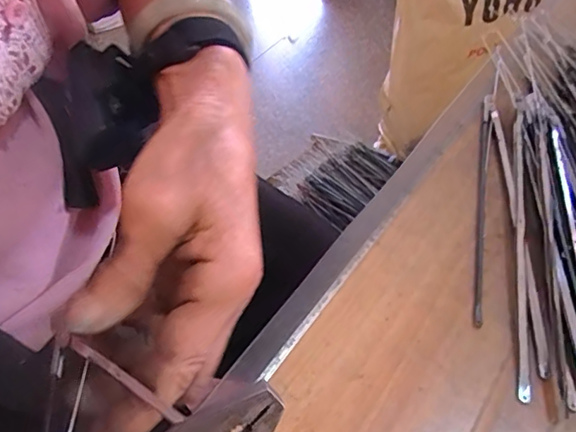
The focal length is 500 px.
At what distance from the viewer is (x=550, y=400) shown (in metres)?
0.21

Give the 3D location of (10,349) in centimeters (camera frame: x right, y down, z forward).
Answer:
(-15.2, 7.3, 27.3)

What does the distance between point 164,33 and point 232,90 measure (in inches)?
2.56

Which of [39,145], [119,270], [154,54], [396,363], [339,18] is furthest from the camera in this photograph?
[339,18]

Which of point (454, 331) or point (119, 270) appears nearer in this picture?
point (119, 270)

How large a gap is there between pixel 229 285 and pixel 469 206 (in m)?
0.15

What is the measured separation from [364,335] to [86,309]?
12.4 cm

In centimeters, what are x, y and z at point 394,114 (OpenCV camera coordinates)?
(22.4, -21.2, 104.3)

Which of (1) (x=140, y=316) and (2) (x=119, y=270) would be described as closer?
(2) (x=119, y=270)

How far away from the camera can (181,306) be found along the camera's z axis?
0.623 feet

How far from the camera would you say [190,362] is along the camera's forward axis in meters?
0.18

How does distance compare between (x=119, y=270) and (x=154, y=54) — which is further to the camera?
(x=154, y=54)

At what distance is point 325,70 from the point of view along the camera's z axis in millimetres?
1516

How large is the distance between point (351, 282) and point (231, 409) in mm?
143

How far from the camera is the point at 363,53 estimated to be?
1.46 m

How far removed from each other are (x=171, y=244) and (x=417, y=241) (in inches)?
5.28

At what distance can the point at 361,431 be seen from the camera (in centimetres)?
21.0

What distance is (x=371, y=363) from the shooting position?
227mm

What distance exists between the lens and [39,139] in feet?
0.96

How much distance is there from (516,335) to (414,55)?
2.445 feet

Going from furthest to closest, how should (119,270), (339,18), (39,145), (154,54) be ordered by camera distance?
(339,18), (39,145), (154,54), (119,270)

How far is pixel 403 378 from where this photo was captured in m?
0.22

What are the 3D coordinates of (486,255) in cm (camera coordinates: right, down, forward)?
(10.4, 2.1, 26.0)
